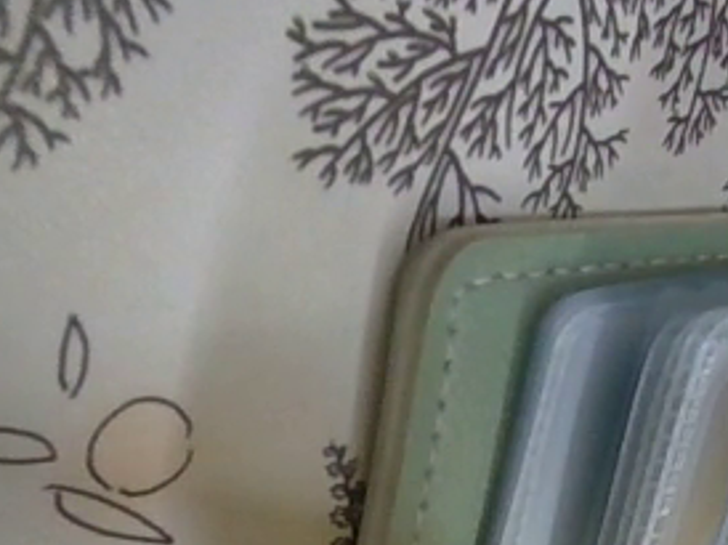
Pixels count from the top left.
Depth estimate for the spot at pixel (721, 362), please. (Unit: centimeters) 8.2
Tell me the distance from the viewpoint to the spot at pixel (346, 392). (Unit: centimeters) 7.6
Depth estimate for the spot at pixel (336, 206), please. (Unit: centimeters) 7.1
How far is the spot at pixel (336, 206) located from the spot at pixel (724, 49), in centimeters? 4.0
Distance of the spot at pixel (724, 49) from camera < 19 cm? Yes.
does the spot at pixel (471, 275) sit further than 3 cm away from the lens Yes.
